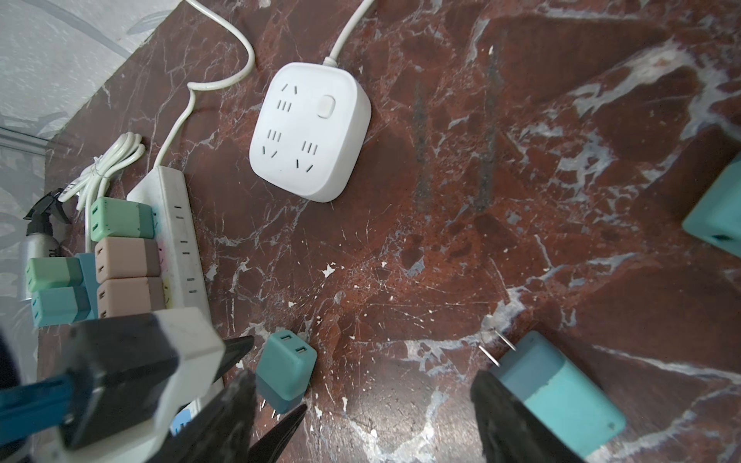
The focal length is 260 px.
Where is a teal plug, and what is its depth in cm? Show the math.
Position in the image: (284, 370)
Endpoints: (258, 362), (308, 381)
Size in the image = sqrt((308 - 258)^2 + (381 - 362)^2) = 53 px
True size: about 4.5 cm
Depth = focal length * true size / size in the image = 260 * 4.5 / 53 = 22.1 cm
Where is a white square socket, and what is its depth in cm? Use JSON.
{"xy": [315, 113], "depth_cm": 20.8}
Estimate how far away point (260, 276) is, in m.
0.262
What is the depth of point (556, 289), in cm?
15.5
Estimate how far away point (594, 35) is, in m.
0.156
